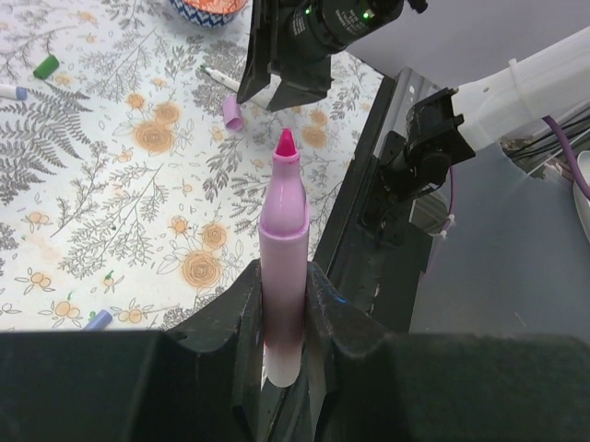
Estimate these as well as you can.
Judging by depth only, is the thick pink marker pen at (x=284, y=221) nearer to the viewer than the small green cap at (x=46, y=66)?
(1) No
(2) Yes
Answer: 2
What is the true 3D distance from pixel (x=564, y=281) to the thick pink marker pen at (x=284, y=221)?
(1) 31 cm
(2) 21 cm
(3) 69 cm
(4) 46 cm
Answer: 3
Which is closer to the camera if you compare pixel (x=194, y=246) and pixel (x=246, y=17)?
(1) pixel (x=194, y=246)
(2) pixel (x=246, y=17)
Answer: 1
Distance between the small green cap at (x=46, y=66) and pixel (x=113, y=53) please
(1) 13 cm
(2) 19 cm
(3) 8 cm
Answer: 3
At what distance from the camera does pixel (x=432, y=156) appear?
(1) 21 cm
(2) 85 cm
(3) 42 cm
(4) 172 cm
Answer: 3
Is pixel (x=113, y=53) in excess of 100 cm from the lens?
(1) No
(2) Yes
Answer: 1
